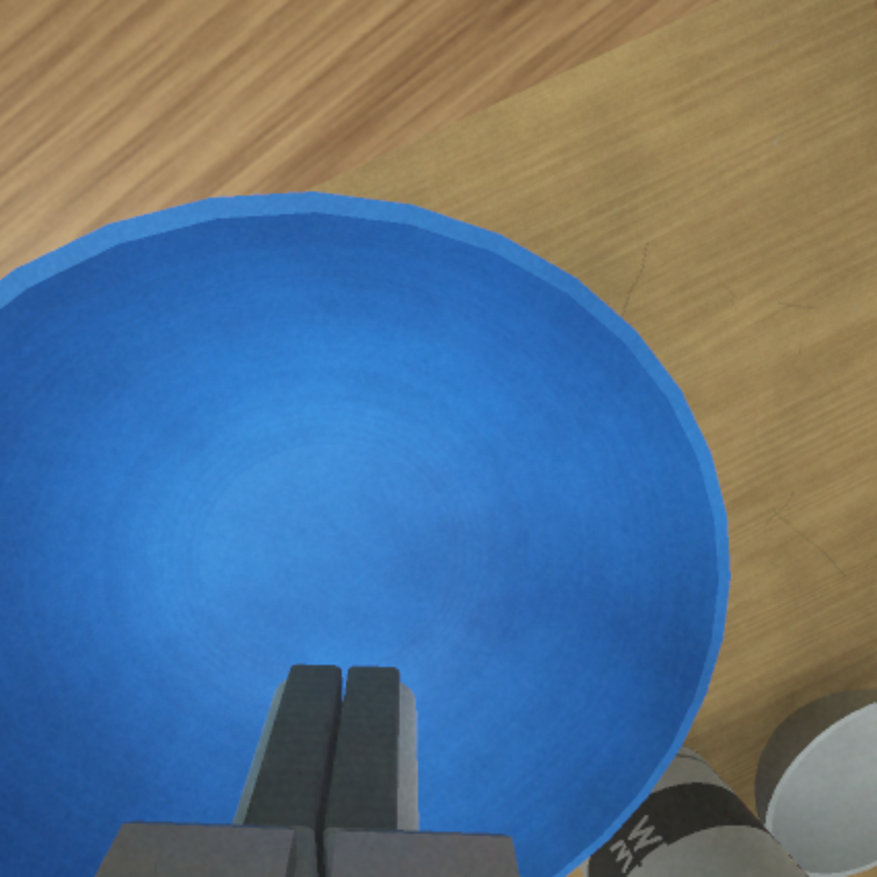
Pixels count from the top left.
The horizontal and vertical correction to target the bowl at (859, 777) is 0.21m to the right and 0.13m down.
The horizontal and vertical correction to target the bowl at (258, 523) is 0.03m to the left and 0.01m up.
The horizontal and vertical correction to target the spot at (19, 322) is 0.05m to the left and 0.07m up.
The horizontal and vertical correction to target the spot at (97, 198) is 0.07m to the left and 0.09m up.
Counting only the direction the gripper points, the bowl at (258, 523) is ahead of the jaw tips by 0.06m.
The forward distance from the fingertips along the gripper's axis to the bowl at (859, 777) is 0.09m.
